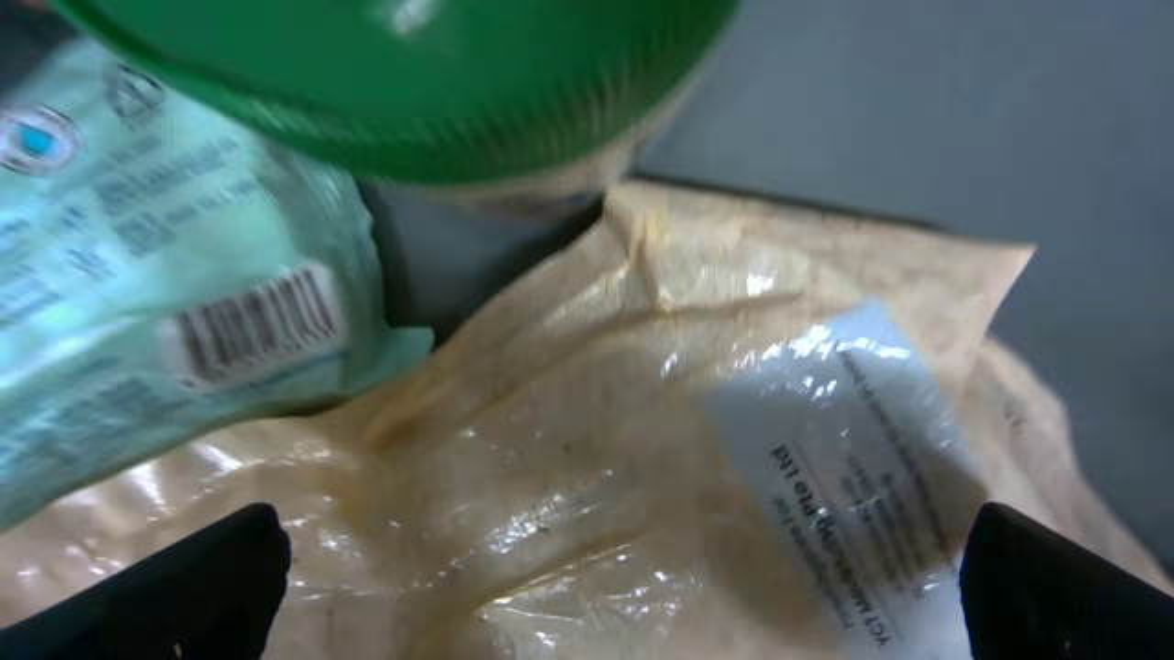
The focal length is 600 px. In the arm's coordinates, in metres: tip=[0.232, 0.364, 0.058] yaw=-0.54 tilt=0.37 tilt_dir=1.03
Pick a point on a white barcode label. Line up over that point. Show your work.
White barcode label: at (270, 327)
Where the gripper would land: (583, 515)
Gap right in the image ~ -0.056 m
Gap up in the image ~ 0.033 m
Image right, in the arm's axes = (cos(yaw), sin(yaw)) = (cos(-0.54), sin(-0.54)) = (0.858, -0.514)
Image up, in the arm's axes = (-sin(yaw), cos(yaw)) = (0.514, 0.858)
Move = gap right * image right + gap up * image up = -0.056 * (0.858, -0.514) + 0.033 * (0.514, 0.858) = (-0.031, 0.057) m
Target = tip + move = (0.232, 0.364) + (-0.031, 0.057) = (0.201, 0.421) m
Length of the move = sqrt((-0.031)**2 + 0.057**2) = 0.065 m
Already lined up (within 0.02 m)? 0.065 >= 0.02, so no
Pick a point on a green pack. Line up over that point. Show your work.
Green pack: at (193, 294)
Where the gripper would land: (583, 515)
Gap right in the image ~ -0.068 m
Gap up in the image ~ 0.039 m
Image right, in the arm's axes = (cos(yaw), sin(yaw)) = (cos(-0.54), sin(-0.54)) = (0.858, -0.514)
Image up, in the arm's axes = (-sin(yaw), cos(yaw)) = (0.514, 0.858)
Move = gap right * image right + gap up * image up = -0.068 * (0.858, -0.514) + 0.039 * (0.514, 0.858) = (-0.038, 0.068) m
Target = tip + move = (0.232, 0.364) + (-0.038, 0.068) = (0.194, 0.432) m
Length of the move = sqrt((-0.038)**2 + 0.068**2) = 0.078 m
Already lined up (within 0.02 m)? 0.078 >= 0.02, so no
